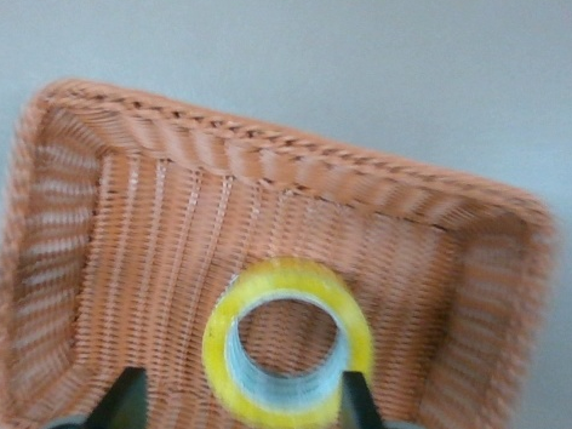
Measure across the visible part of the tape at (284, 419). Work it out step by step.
True size ≈ 11.1 cm
Opposite edges: (233, 413), (341, 286)
Apparent size = √((341 - 233)² + (413 - 286)²) = 167 px
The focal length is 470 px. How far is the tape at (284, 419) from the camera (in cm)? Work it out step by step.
Depth = focal length × true size / apparent size = 470 × 11.1 / 167 = 31.2 cm
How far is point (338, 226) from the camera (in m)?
0.351
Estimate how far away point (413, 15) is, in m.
0.336
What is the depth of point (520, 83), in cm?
34.1
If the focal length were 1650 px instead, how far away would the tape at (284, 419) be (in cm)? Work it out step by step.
Depth = focal length × true size / apparent size = 1650 × 11.1 / 167 = 109.7 cm
